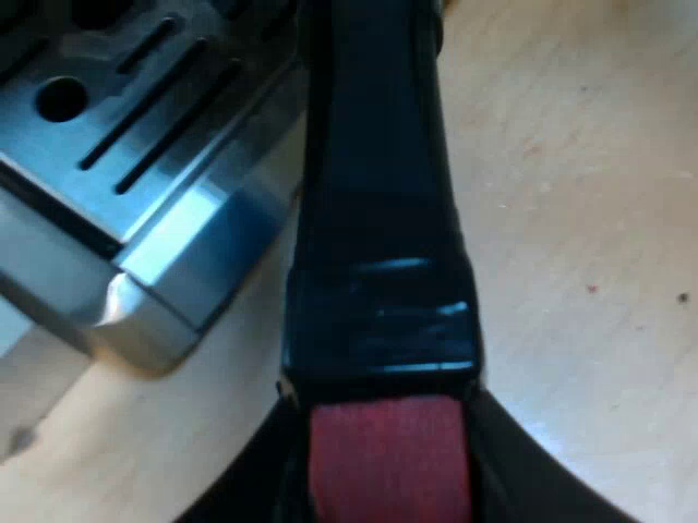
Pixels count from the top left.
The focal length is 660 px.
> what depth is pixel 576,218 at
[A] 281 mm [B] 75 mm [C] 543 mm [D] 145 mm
[A] 281 mm
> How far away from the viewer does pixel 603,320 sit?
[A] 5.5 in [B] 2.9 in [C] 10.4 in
[C] 10.4 in
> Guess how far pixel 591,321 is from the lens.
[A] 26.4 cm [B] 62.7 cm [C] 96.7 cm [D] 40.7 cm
[A] 26.4 cm
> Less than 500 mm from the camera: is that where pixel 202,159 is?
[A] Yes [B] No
[A] Yes
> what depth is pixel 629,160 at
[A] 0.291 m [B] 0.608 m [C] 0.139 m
[A] 0.291 m
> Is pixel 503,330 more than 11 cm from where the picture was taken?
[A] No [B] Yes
[B] Yes
